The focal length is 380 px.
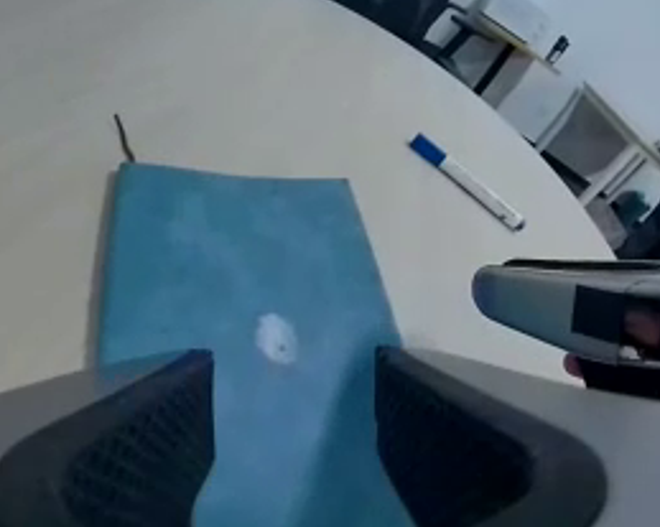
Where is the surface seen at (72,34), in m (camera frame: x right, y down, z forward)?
(-0.224, -0.188, 0.248)

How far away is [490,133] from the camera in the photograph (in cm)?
54.8

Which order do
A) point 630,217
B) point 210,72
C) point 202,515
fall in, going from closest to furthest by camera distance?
point 202,515 → point 210,72 → point 630,217

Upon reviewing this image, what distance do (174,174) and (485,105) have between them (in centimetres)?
62.0

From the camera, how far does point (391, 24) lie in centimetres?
123.3

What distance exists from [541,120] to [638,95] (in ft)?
2.90

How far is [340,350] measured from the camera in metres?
0.20

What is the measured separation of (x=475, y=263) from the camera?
1.059 ft

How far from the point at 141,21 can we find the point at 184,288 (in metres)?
0.30

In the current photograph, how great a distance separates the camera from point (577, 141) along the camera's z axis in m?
2.97

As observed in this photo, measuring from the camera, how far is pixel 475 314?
28.6cm

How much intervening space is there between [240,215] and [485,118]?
527mm

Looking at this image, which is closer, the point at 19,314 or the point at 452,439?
the point at 452,439

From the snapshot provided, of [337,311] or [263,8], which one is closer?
[337,311]

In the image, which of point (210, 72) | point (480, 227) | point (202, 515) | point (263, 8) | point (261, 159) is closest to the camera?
point (202, 515)

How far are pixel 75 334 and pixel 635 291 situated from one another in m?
0.22

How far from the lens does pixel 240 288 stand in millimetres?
195

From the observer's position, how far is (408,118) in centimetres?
43.9

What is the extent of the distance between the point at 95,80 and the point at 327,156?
0.647 ft

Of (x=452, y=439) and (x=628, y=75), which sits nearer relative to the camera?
(x=452, y=439)

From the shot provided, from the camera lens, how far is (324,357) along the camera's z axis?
197 millimetres

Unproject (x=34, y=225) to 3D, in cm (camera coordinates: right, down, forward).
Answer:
(-14.9, -1.2, 16.4)

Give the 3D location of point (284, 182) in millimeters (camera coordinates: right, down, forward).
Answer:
(-30, -53, 248)
